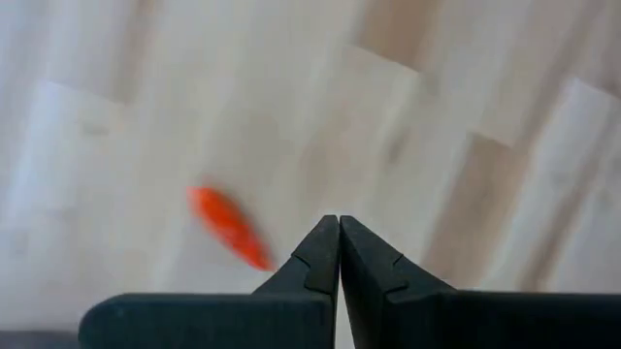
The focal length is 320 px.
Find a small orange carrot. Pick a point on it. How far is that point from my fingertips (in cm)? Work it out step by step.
Where the fingertips would meet: at (341, 232), depth: about 11.0 cm
Small orange carrot: at (216, 209), depth: about 16.3 cm
Ahead = object depth - fingertip depth = 16.3 - 11.0 = 5.3 cm
Right of the fingertips: about -6.0 cm
Down from the fingertips: about -0.2 cm
Total distance = sqrt(ahead^2 + right^2 + down^2) = sqrt(5.3^2 + (-6.0)^2 + (-0.2)^2) = 8.0 cm
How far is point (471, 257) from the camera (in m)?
0.19
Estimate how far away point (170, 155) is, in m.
0.16
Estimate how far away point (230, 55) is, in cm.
15.4
